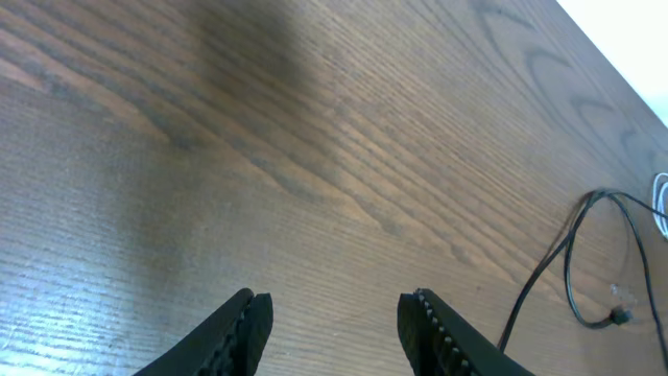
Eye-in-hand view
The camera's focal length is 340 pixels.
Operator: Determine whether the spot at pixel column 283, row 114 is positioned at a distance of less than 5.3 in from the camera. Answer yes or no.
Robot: No.
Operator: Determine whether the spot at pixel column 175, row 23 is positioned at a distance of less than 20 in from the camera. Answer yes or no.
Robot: Yes.
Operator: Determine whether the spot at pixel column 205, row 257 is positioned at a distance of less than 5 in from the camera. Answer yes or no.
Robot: No.
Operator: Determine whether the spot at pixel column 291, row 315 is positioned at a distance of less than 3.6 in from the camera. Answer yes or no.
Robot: No.
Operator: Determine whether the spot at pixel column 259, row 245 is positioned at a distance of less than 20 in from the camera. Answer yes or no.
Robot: Yes.
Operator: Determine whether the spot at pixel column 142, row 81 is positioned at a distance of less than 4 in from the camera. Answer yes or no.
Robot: No.
